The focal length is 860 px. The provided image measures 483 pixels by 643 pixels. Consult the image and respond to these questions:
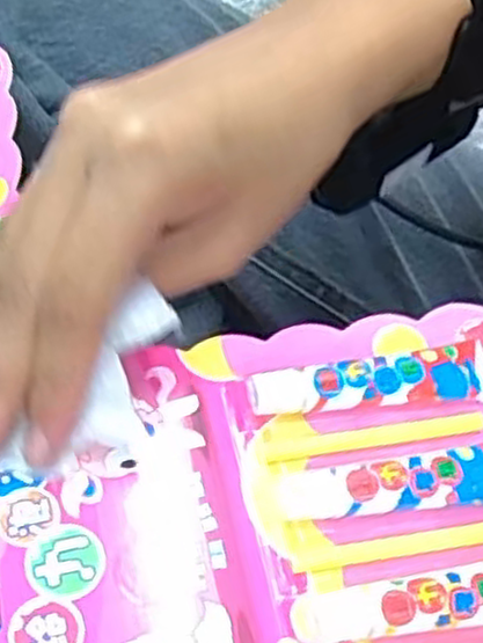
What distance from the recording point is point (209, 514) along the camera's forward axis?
235mm

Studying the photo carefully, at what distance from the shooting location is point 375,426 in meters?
0.25

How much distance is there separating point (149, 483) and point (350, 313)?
0.697ft

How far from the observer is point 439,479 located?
0.787 ft

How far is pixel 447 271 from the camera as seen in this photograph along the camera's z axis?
440mm

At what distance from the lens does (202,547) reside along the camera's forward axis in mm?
230

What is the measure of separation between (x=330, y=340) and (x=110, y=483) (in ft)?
0.28

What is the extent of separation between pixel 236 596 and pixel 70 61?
27.6cm

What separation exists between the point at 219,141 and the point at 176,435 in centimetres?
8.2

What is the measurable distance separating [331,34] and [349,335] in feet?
0.29

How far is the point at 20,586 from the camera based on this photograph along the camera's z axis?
21.8 cm

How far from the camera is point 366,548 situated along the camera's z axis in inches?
9.17

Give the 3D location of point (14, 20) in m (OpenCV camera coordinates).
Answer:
(-0.105, -0.137, 0.404)

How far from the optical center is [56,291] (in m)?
0.22

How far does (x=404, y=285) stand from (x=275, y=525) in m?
0.23

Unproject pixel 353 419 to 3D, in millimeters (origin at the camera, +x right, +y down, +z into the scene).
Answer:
(32, 29, 253)

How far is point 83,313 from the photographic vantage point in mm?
221

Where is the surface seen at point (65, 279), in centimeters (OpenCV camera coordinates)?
(-4.5, -1.0, 21.9)
